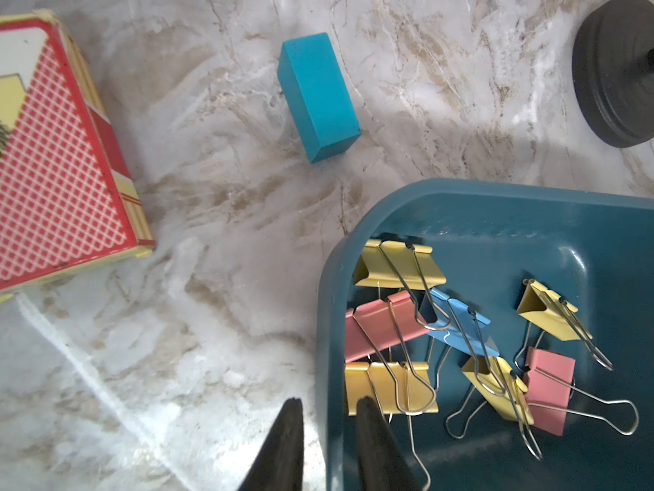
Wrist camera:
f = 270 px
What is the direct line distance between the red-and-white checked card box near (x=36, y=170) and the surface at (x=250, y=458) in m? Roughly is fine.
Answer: about 0.16 meters
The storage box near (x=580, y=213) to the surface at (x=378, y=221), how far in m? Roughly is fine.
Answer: about 0.13 meters
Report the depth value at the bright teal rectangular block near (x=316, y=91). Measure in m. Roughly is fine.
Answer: about 0.14 meters
